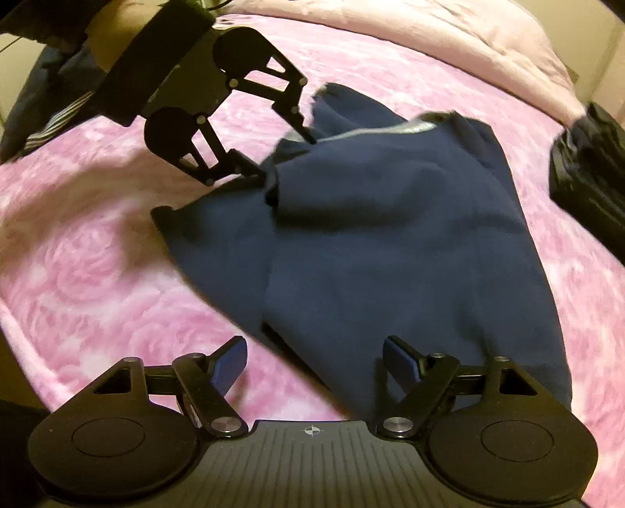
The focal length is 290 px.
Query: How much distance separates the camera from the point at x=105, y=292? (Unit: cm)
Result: That's 18.9 centimeters.
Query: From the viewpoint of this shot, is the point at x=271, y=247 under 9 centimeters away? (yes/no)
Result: no
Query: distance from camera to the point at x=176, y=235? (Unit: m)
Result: Close to 0.215 meters.
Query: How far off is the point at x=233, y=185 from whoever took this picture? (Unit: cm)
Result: I'd estimate 23.7 centimeters.
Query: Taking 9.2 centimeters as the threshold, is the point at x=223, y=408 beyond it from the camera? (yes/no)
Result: no
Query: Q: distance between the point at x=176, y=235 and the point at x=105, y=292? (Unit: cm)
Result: Around 7.7 centimeters.
